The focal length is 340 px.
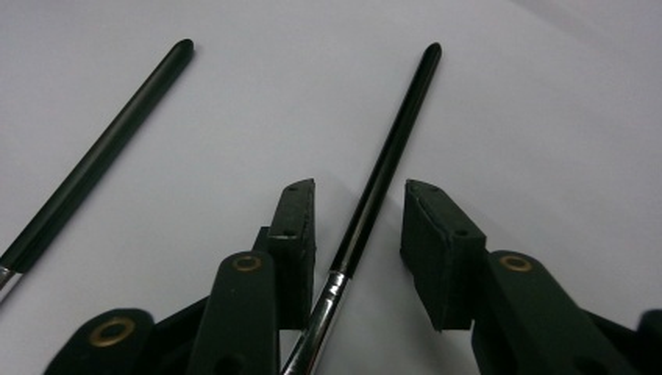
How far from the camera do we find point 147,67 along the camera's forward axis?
0.448ft

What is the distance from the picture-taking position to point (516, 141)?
0.408ft

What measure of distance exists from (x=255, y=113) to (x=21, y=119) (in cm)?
8.8

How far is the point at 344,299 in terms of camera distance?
10.2 centimetres

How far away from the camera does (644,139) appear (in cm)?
12.5

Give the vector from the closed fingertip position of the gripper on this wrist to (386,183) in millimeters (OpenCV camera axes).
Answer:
(10, -8, 3)

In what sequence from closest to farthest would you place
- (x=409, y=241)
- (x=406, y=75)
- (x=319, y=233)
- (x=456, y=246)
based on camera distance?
(x=456, y=246) < (x=409, y=241) < (x=319, y=233) < (x=406, y=75)

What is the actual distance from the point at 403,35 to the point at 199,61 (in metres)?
0.087

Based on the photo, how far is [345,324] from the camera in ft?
0.325

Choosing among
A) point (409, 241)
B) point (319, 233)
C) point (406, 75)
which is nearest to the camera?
point (409, 241)

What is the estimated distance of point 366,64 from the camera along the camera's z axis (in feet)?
0.454

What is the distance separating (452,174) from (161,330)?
0.322ft

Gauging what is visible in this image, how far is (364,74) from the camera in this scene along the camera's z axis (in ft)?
0.448

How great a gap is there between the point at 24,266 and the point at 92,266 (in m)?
0.020

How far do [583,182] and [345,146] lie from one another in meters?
0.084

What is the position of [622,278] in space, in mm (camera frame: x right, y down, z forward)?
(91, 29, 105)

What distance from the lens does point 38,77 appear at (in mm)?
134

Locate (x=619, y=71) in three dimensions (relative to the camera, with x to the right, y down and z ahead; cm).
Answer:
(11.8, -4.8, 13.8)

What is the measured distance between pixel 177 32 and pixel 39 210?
3.43 inches

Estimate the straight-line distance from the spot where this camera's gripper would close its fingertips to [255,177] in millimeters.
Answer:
37

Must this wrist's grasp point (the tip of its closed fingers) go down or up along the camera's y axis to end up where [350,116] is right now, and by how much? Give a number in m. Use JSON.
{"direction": "up", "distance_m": 0.033}

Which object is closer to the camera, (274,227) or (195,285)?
(274,227)

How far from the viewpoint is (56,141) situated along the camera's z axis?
122 millimetres

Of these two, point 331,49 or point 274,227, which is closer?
point 274,227

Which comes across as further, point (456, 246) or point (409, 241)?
point (409, 241)

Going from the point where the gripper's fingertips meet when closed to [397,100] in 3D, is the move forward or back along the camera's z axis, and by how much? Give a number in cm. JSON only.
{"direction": "forward", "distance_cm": 1.9}

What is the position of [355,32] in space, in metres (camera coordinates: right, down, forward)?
(0.011, -0.067, 0.145)
